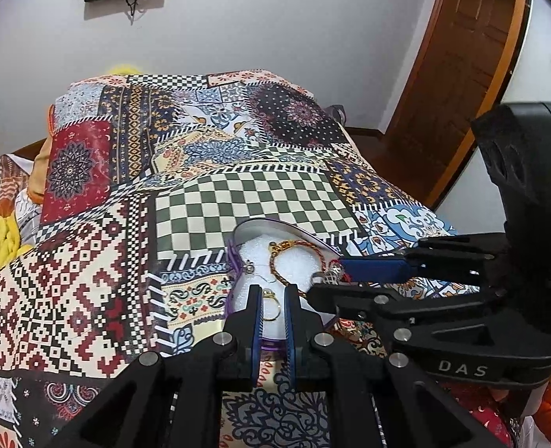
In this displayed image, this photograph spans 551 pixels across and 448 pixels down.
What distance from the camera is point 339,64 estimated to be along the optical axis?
4.496 feet

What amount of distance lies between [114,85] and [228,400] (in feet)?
2.192

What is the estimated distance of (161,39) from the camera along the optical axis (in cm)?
84.1

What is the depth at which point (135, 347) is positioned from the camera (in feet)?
0.424

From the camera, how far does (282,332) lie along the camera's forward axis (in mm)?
133

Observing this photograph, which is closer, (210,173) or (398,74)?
(210,173)

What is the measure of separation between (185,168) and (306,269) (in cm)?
20.7

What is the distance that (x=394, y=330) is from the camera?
8.3 cm

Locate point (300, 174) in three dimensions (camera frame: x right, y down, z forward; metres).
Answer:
(0.030, -0.060, 0.284)

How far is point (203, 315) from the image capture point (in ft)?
0.499

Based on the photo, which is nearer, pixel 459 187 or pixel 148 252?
pixel 148 252

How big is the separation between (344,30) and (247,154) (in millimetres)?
1491

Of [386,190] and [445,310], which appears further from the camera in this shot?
[386,190]

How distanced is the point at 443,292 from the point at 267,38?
144.1 centimetres

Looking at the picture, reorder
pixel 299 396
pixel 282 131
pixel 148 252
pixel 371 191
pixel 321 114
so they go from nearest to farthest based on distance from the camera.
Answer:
1. pixel 299 396
2. pixel 148 252
3. pixel 371 191
4. pixel 282 131
5. pixel 321 114

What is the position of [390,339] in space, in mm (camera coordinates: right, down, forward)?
(46, 45, 80)

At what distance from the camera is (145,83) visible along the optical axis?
499 millimetres

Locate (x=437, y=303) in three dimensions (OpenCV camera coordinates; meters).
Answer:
(0.071, 0.034, 0.084)

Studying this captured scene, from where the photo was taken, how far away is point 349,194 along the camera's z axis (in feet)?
0.962

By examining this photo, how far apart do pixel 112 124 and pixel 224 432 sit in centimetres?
52.1

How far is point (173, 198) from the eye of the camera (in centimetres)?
20.7

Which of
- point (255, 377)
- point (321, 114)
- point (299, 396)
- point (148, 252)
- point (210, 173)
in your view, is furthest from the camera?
point (321, 114)

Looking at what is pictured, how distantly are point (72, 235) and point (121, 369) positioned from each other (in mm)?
127
